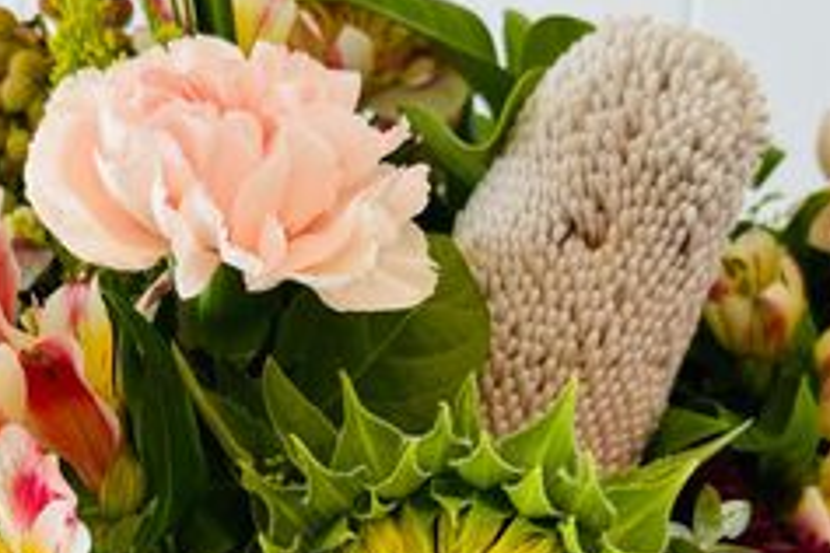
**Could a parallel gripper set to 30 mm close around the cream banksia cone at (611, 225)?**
no

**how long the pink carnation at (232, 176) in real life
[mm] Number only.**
73

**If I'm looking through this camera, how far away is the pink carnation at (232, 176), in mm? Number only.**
513

